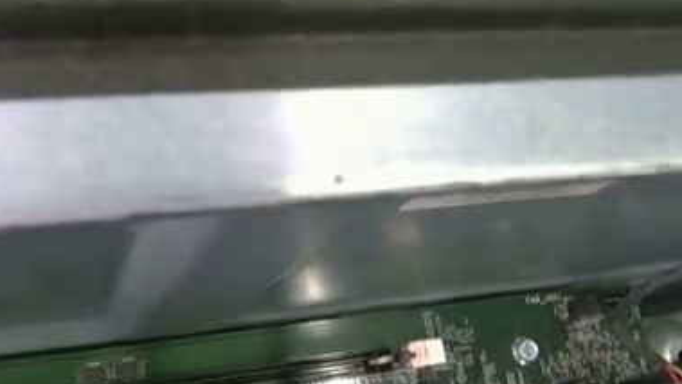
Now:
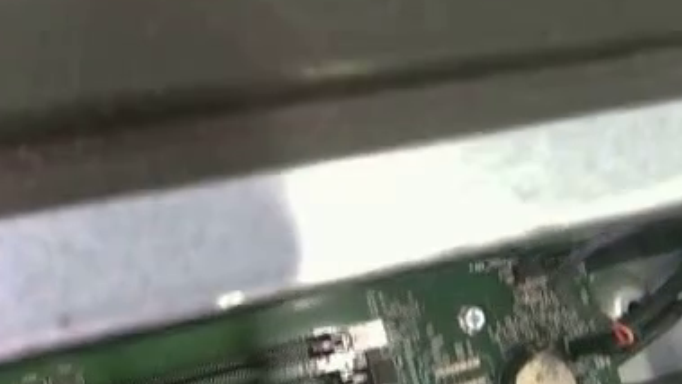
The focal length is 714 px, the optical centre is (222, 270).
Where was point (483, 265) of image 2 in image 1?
[538, 299]
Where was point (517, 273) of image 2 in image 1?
[572, 310]
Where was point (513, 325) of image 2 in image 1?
[565, 361]
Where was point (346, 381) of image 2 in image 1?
out of view
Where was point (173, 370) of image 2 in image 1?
[233, 370]
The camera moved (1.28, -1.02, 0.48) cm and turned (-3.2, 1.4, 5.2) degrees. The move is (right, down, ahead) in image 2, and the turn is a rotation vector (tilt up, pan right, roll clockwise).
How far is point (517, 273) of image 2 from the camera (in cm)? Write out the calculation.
Same point in image 1: (572, 310)
Lens distortion: small
Corrected for the turn = (572, 310) rotated by (3.2, -1.4, -5.2) degrees = (551, 239)
Shift in x = 551 − 517 = 34 px
Pixels from centre = 551 − 222 = 329 px
Depth = (focal length × move right − pixels from centre × move ahead) ÷ shift = (714 × 1.28 − 329 × 0.48) ÷ 34 = (913.92 − 157.92) ÷ 34 = 756 ÷ 34 = 22.2 cm
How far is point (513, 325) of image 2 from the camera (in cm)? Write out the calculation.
Same point in image 1: (565, 361)
Lens distortion: small
Corrected for the turn = (565, 361) rotated by (3.2, -1.4, -5.2) degrees = (547, 290)
Shift in y = 290 − 325 = -35 px
Pixels from centre = 290 − 270 = 20 px
Depth = (focal length × move down − pixels from centre × move ahead) ÷ shift = (714 × (-1.02) − 20 × 0.48) ÷ (-35) = (-728.28 − 9.6) ÷ (-35) = -737.88 ÷ (-35) = 21.1 cm
